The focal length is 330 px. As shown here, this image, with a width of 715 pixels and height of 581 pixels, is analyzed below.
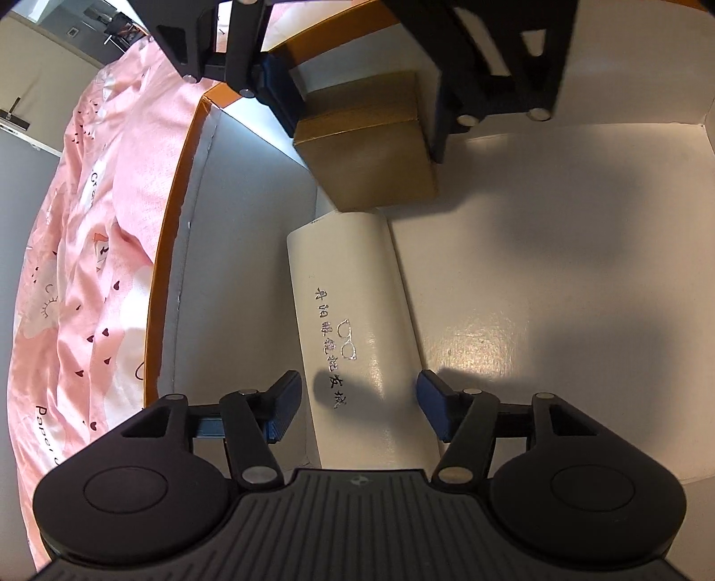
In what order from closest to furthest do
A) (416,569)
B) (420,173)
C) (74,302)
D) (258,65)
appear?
(416,569) → (258,65) → (420,173) → (74,302)

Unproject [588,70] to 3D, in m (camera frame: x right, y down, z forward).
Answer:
(0.123, -0.121, 0.114)

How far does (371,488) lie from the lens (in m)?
0.06

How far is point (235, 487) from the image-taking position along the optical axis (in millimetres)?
56

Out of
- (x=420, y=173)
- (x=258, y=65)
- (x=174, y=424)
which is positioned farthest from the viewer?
(x=420, y=173)

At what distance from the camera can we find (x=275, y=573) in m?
0.04

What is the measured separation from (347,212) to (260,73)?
0.281 feet

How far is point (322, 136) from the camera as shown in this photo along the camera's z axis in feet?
0.42

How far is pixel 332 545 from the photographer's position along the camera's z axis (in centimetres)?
4.1

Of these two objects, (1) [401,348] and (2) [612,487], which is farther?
(1) [401,348]

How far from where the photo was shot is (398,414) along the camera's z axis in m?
0.14

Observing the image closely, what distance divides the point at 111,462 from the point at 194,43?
14.1cm

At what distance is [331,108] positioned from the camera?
0.14 metres

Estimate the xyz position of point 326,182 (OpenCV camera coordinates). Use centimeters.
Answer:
(-1.6, -5.6, 15.4)

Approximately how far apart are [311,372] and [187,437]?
9.5 cm

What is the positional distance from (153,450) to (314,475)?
0.04 m

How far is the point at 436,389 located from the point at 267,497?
7.8 cm

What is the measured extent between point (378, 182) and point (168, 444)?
13.7 centimetres

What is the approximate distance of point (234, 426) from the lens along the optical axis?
7.8cm

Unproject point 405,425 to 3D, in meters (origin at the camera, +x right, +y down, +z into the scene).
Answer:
(0.021, 0.058, 0.142)

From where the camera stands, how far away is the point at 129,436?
6.7 centimetres

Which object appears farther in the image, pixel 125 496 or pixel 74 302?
pixel 74 302

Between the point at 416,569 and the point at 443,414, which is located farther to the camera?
the point at 443,414
